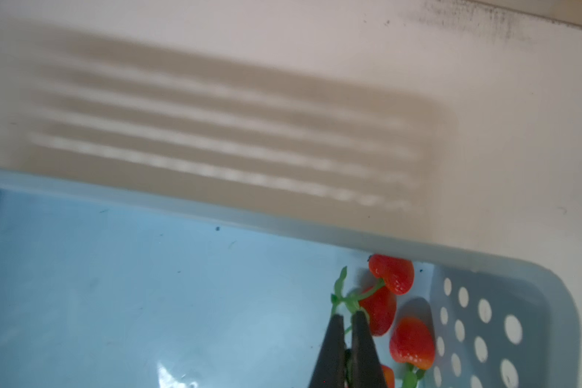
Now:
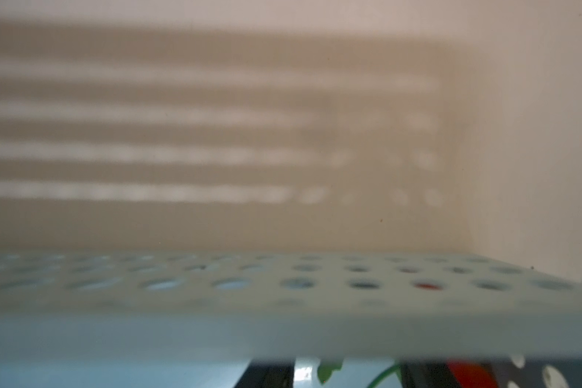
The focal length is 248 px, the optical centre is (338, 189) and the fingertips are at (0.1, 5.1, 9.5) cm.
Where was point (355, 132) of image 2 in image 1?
[355, 151]
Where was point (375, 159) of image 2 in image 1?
[367, 172]
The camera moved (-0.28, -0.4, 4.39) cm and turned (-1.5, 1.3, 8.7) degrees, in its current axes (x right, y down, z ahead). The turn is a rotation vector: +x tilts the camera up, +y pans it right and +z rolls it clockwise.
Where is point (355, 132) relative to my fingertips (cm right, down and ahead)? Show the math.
Same point in image 1: (355, 151)
Lens distortion: small, but non-square pixels can throw off triangulation
Estimated depth: about 11.8 cm
Right of the camera: about 0.8 cm
Down from the camera: about -2.5 cm
From the fingertips = (right, down, depth) - fingertips = (0.8, -2.5, 11.8) - (0.1, 5.1, 9.5) = (0.7, -7.6, 2.3) cm
Would the fingertips close on that exact spot? no
